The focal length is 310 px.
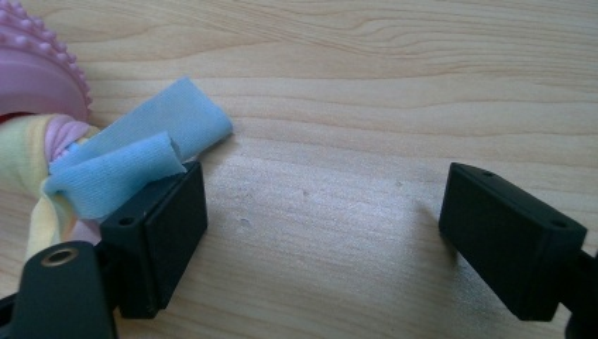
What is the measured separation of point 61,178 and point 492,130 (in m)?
0.14

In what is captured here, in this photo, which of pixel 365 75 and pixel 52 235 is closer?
pixel 52 235

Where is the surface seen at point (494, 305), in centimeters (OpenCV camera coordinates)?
(5.9, 4.1, 9.2)

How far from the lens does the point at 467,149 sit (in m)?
0.12

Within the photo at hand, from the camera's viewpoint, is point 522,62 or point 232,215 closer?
point 232,215

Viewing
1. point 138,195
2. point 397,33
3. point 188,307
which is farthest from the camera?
point 397,33

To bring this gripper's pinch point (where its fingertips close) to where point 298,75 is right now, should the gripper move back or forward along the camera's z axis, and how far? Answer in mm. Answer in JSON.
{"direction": "forward", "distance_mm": 20}

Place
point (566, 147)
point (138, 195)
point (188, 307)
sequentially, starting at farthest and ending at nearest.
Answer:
point (566, 147) → point (188, 307) → point (138, 195)

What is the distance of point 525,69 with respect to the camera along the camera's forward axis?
0.14 m

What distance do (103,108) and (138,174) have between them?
0.07 metres

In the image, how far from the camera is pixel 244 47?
0.460 ft

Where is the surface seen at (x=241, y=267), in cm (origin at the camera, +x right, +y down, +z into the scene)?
(-1.8, 3.1, 9.6)

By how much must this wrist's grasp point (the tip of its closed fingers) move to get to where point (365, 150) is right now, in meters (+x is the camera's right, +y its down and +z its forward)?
(0.017, -0.014, 0.004)

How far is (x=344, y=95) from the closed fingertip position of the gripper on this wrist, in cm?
4.2

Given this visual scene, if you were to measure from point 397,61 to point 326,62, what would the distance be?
0.104 ft

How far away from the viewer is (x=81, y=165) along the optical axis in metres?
0.07

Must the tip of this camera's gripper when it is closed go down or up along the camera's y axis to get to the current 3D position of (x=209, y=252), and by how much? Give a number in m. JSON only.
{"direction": "down", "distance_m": 0.020}

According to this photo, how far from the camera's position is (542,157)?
0.378 feet

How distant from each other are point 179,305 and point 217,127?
0.06 meters

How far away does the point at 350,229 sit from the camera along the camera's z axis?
102 mm

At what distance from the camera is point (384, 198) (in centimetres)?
10.7

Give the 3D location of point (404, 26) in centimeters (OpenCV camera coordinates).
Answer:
(5.1, -6.9, 14.8)

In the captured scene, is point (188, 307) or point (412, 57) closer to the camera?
point (188, 307)

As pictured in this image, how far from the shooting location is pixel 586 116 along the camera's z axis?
0.407 ft

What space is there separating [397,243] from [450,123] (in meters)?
0.06

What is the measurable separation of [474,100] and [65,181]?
0.14 m

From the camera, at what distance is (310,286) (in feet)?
0.31
